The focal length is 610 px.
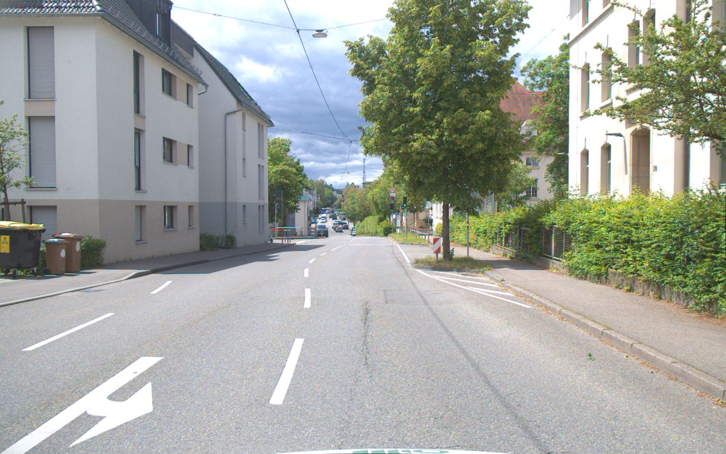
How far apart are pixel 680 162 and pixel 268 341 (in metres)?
15.7

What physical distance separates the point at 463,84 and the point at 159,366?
1659cm

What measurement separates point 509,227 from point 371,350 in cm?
1802

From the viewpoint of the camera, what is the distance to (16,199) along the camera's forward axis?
2044 cm

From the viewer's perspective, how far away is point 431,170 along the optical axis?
20.4 m

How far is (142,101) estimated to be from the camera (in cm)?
2438

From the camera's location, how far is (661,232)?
426 inches

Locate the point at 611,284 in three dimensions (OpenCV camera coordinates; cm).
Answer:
(533, 128, 1340)

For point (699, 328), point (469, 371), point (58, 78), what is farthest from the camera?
point (58, 78)

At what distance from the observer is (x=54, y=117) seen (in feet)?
65.2

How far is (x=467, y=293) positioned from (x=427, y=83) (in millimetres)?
8699

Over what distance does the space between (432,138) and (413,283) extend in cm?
599

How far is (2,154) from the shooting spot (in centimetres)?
1800

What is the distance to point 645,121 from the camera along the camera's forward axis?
973 cm

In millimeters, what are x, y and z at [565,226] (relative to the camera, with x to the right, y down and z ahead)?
(5462, 95, 16950)

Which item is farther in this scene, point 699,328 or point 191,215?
point 191,215

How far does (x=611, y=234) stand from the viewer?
530 inches

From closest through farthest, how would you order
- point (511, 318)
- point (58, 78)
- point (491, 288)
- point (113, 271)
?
point (511, 318) → point (491, 288) → point (113, 271) → point (58, 78)

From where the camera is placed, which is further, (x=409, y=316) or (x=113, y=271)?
(x=113, y=271)

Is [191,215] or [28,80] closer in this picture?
[28,80]

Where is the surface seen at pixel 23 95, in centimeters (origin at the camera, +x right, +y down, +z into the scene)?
(-1155, -406, 2038)

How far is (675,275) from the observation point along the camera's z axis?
34.0 ft

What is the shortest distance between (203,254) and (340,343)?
73.5ft
